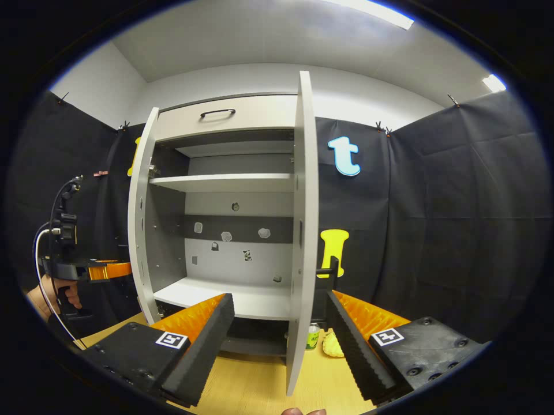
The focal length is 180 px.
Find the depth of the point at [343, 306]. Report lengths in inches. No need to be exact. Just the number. 4
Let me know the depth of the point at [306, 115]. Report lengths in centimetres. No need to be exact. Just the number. 16
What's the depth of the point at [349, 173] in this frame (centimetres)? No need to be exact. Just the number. 71
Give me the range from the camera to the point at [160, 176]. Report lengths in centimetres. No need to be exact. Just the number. 45
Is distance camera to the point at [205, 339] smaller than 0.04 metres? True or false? False.
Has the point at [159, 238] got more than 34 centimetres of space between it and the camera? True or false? True.
